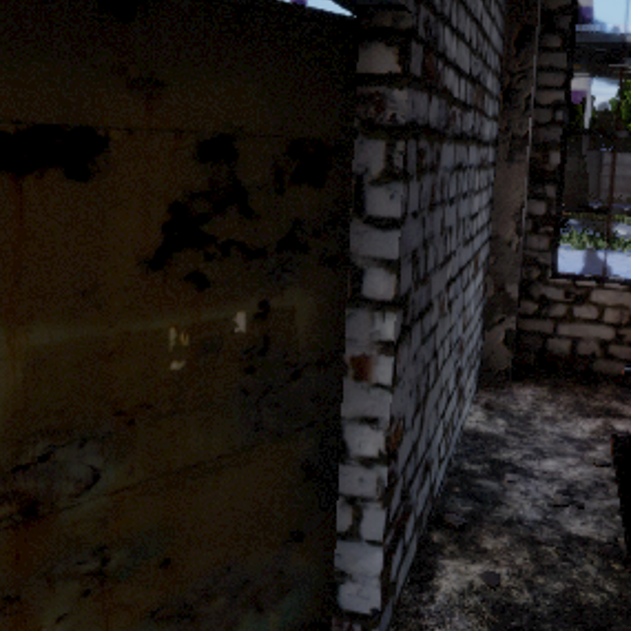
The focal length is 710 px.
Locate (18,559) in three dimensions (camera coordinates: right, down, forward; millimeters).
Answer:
(-1201, 976, 3251)

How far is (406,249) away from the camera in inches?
164

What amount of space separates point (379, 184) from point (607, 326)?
271 inches

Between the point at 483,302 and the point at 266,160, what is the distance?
599 centimetres

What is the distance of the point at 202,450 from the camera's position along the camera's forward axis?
3733 mm

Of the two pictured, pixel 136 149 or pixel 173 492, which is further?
pixel 173 492

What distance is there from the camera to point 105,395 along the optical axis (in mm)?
3322

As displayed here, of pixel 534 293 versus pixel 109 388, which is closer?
pixel 109 388

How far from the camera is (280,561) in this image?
168 inches

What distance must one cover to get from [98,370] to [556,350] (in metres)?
8.03

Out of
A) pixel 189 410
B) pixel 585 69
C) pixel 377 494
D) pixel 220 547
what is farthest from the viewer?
pixel 585 69

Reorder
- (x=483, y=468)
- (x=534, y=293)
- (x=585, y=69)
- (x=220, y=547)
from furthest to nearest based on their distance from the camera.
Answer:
(x=585, y=69) → (x=534, y=293) → (x=483, y=468) → (x=220, y=547)

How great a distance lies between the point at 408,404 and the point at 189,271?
76.5 inches

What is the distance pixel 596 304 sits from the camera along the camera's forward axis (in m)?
9.64

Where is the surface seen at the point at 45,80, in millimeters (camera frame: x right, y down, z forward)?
(-1054, -940, 2833)

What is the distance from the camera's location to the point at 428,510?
6080 millimetres

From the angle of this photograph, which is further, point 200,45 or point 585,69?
point 585,69

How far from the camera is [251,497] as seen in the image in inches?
158

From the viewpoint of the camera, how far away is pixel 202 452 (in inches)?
147

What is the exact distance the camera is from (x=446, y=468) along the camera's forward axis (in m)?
6.93

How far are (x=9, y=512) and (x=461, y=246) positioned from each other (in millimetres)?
4455

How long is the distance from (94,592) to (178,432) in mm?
757

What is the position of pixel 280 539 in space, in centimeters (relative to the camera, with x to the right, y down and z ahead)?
(-17, 122, 422)
